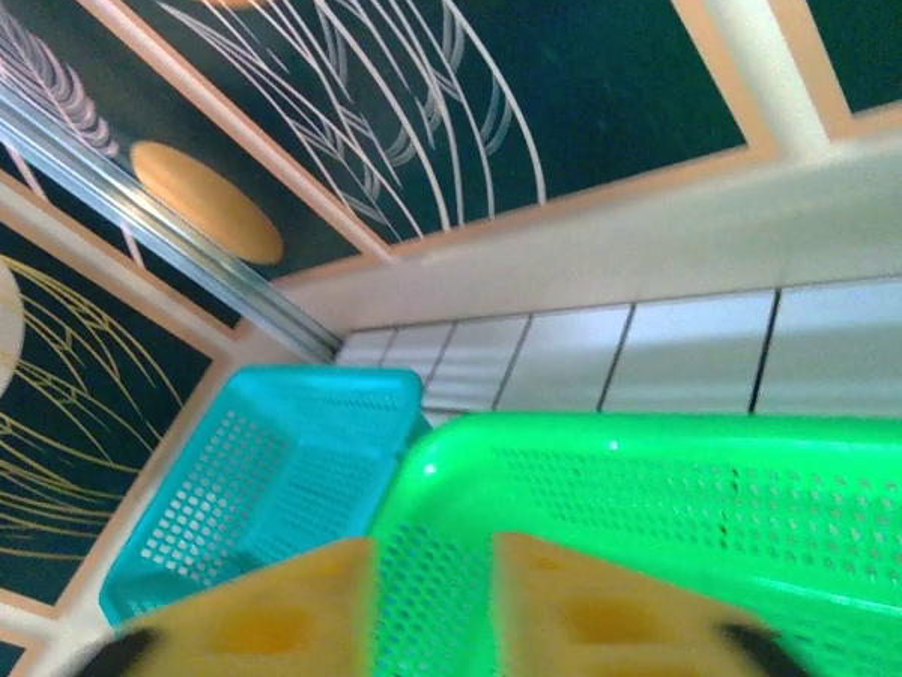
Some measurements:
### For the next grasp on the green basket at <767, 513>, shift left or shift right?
Right!

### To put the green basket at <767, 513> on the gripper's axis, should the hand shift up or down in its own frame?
Move the gripper down.

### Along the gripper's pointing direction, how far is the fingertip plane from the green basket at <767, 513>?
Something like 12.3 centimetres.

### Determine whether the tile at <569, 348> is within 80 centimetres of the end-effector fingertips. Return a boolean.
True

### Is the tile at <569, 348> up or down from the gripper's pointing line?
Go down.

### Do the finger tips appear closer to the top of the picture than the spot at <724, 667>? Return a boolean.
True.

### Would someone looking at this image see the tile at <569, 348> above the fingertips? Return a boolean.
True.

